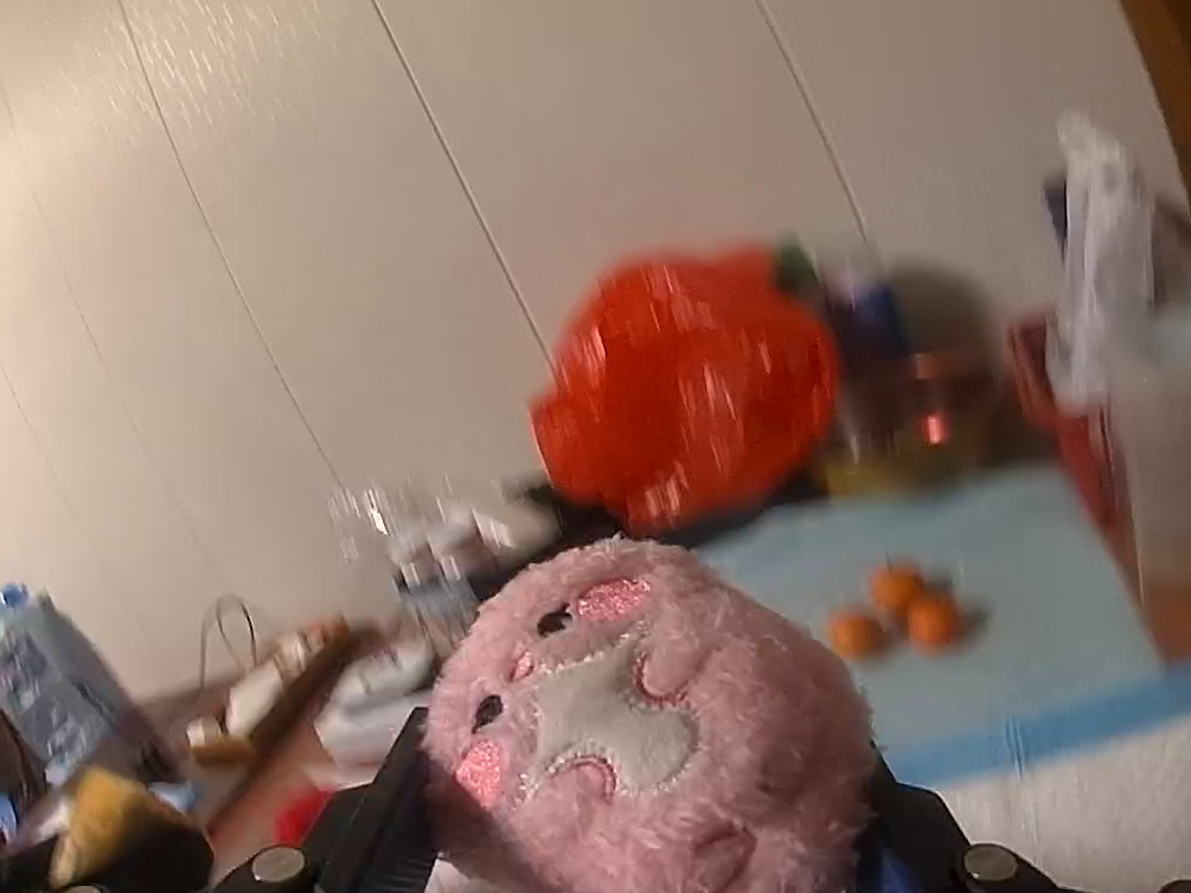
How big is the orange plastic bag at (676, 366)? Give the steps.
True span ≈ 21.9 cm
Edge pixels: (645, 260), (718, 509)
Span in the image = √((718 − 645)² + (509 − 260)²) = 259 px
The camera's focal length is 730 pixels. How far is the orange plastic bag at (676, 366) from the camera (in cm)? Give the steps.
Distance from the camera = focal length × true span ÷ span in the image = 730 × 21.9 ÷ 259 = 61.7 cm
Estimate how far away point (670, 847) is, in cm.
8.1
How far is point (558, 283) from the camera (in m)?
0.804
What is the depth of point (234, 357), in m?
0.948
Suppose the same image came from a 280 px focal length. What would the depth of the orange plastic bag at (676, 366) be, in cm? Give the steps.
Distance from the camera = focal length × true span ÷ span in the image = 280 × 21.9 ÷ 259 = 23.7 cm
